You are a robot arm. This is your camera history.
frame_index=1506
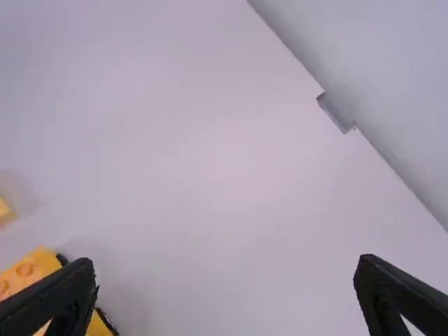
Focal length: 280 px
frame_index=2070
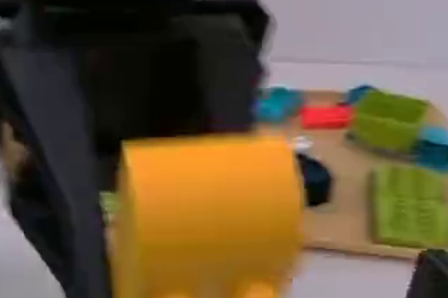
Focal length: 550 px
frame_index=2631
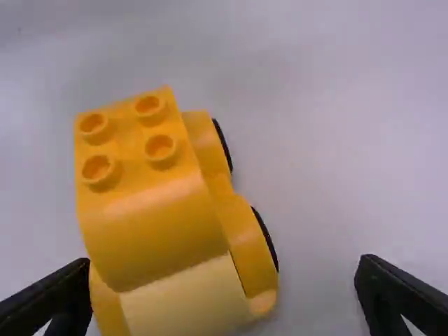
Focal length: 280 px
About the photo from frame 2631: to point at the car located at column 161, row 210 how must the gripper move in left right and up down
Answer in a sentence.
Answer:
The planar move that aligns the end effector with the car located at column 161, row 210 is 0.7 inches to the left and 1.3 inches up.
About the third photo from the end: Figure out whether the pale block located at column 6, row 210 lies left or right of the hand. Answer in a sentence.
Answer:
The pale block located at column 6, row 210 lies to the gripper's left.
